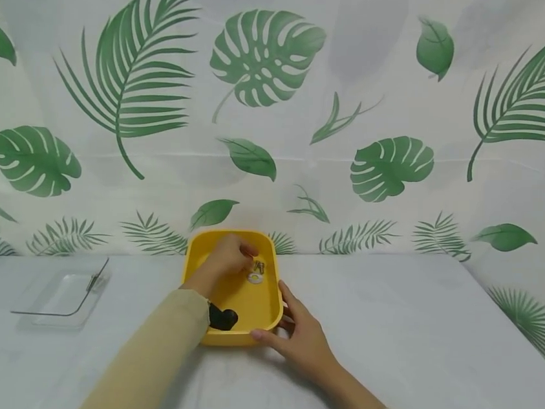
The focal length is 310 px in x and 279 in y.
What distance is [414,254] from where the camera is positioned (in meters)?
0.725

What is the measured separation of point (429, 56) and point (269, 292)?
475 millimetres

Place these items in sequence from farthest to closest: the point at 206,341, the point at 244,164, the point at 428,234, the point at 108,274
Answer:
the point at 428,234, the point at 108,274, the point at 244,164, the point at 206,341

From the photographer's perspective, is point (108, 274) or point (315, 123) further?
point (108, 274)

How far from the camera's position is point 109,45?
1.281ft

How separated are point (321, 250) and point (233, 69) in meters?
0.439

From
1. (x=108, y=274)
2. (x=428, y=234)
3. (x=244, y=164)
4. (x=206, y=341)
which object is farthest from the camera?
(x=428, y=234)

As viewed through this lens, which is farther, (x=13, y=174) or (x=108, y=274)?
(x=108, y=274)

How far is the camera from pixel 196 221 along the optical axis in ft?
1.997

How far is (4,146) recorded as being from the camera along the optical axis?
46.2cm

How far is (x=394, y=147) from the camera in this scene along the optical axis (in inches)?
20.63

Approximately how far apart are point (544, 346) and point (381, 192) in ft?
1.238

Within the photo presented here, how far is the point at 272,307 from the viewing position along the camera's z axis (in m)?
0.540

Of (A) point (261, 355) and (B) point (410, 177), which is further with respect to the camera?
(B) point (410, 177)

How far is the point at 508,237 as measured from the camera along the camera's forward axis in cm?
60.6

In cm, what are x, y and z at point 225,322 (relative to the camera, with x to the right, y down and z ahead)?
(-7.0, 19.4, 45.8)

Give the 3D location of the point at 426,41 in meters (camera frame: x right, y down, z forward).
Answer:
(0.200, -0.237, 0.425)

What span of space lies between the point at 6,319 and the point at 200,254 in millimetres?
333

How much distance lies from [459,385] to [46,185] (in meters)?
0.743

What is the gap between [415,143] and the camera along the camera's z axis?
0.528 m

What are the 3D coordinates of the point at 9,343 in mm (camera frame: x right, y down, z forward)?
(-406, 237, 454)

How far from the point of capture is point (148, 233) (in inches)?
24.13

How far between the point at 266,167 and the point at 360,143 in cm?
15.6
